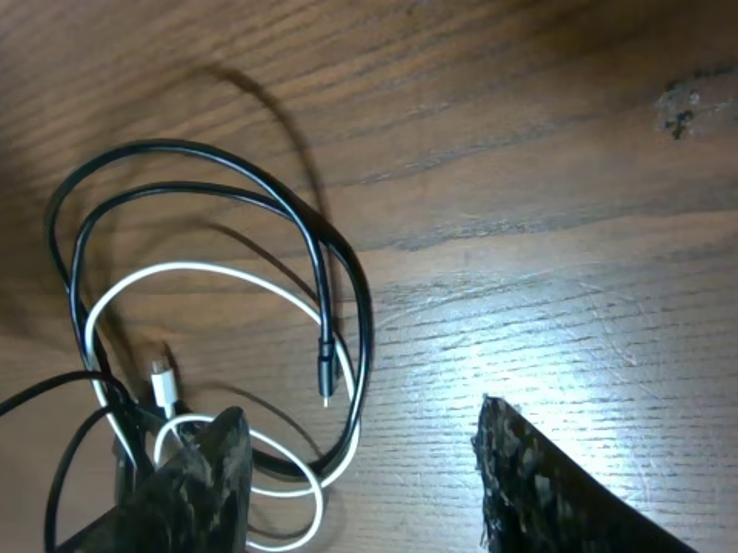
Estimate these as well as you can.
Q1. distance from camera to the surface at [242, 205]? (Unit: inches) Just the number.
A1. 7.9

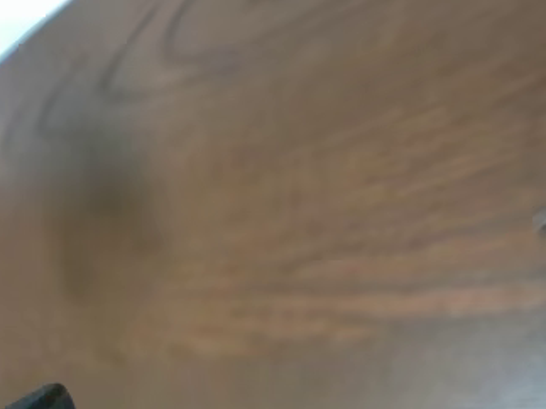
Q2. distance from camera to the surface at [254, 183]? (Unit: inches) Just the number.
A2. 15.7

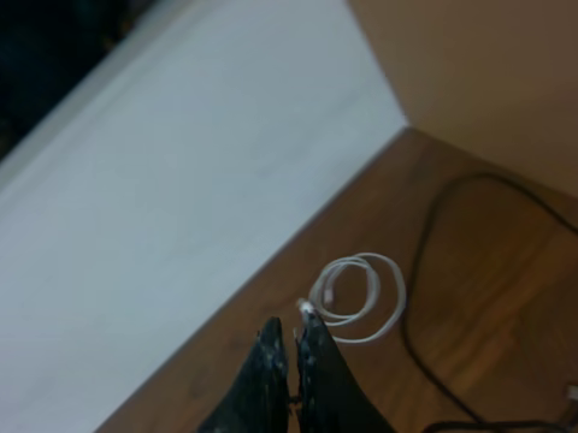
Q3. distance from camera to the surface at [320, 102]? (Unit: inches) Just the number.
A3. 22.9

